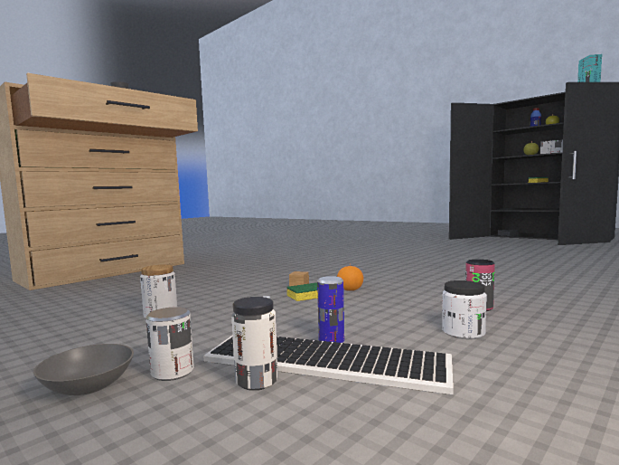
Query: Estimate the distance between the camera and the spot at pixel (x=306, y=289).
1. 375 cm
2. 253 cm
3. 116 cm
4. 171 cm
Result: 3
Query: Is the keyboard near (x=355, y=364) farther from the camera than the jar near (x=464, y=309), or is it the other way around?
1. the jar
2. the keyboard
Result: 1
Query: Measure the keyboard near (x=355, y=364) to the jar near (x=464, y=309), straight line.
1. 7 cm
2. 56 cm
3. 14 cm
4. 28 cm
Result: 4
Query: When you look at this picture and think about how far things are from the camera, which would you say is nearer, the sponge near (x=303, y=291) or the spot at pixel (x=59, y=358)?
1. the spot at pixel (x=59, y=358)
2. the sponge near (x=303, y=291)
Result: 1
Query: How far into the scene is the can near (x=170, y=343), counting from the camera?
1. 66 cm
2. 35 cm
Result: 1
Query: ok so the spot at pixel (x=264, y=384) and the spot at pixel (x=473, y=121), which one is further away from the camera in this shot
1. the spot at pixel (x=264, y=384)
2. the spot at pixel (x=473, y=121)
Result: 2
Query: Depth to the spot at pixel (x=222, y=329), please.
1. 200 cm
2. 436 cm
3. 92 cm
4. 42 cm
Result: 3
